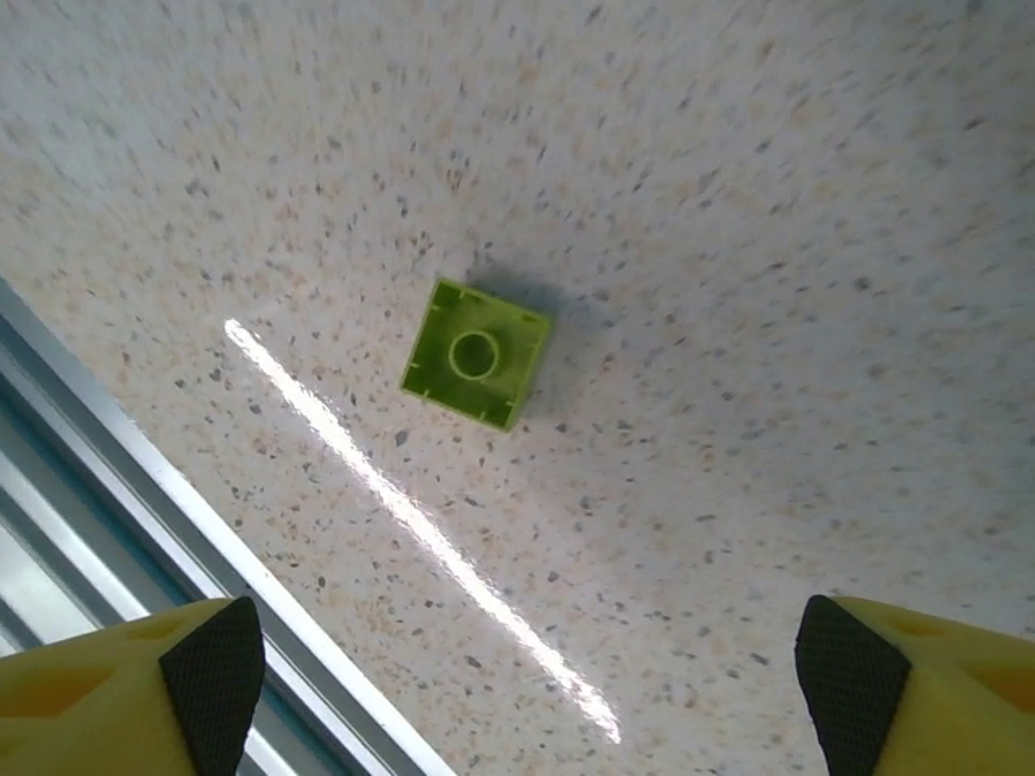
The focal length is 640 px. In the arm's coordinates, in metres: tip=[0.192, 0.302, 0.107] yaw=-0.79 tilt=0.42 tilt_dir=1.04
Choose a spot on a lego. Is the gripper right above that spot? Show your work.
Lego: at (479, 343)
Where the gripper would land: (565, 496)
Gap right in the picture ≈ -0.021 m
Gap up in the picture ≈ 0.044 m
Picture right, in the arm's axes = (cos(yaw), sin(yaw)) = (cos(-0.79), sin(-0.79)) = (0.704, -0.710)
Picture up, in the arm's axes = (-sin(yaw), cos(yaw)) = (0.710, 0.704)
Move = gap right × picture right + gap up × picture up = -0.021 × (0.704, -0.710) + 0.044 × (0.710, 0.704) = (0.016, 0.046) m
Goal = tip + move = (0.192, 0.302) + (0.016, 0.046) = (0.208, 0.348) m
Length of the move = √(0.016² + 0.046²) = 0.049 m
Lined up (within 0.02 m)? 0.049 ≥ 0.02, so no
